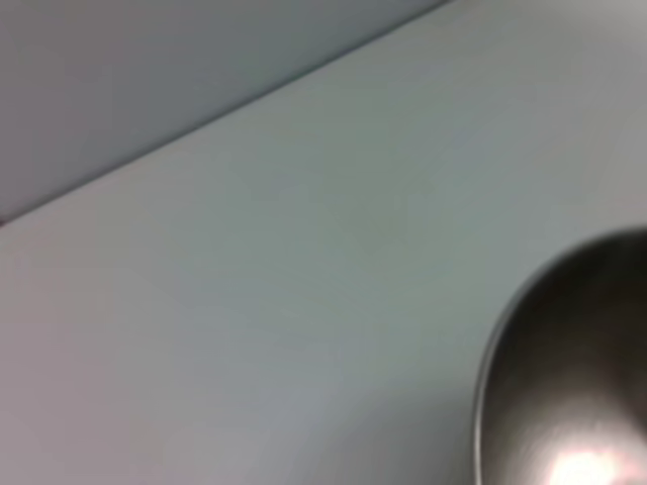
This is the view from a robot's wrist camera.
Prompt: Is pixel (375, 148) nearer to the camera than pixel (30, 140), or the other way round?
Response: Pixel (30, 140)

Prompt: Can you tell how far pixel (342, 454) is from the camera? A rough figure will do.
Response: 27 centimetres

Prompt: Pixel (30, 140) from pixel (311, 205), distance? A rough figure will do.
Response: 15 centimetres

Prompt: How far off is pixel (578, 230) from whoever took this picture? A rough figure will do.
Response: 35 centimetres

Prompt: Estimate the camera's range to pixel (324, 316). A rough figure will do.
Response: 31 centimetres

